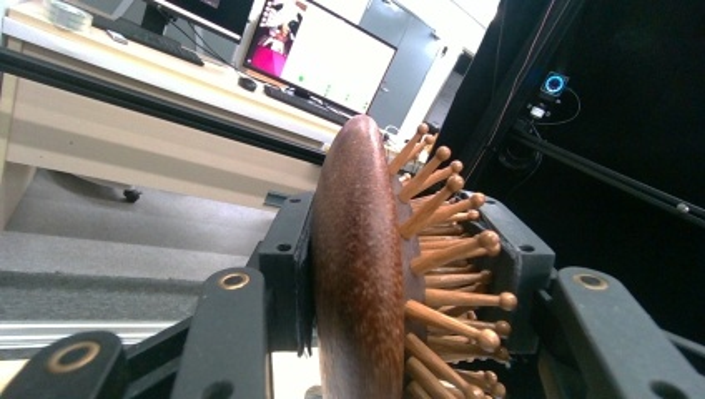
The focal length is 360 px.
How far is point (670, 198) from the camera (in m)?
0.939
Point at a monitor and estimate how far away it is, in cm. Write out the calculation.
Pixel: (311, 50)
Edges: (258, 26), (381, 79)
Apparent size = √((381 - 258)² + (79 - 26)²) = 134 px
Physical size ≈ 60.3 cm
Distance from the camera = focal length × physical size / apparent size = 360 × 60.3 / 134 = 162.0 cm
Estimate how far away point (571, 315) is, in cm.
6.6
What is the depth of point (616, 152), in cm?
113.1
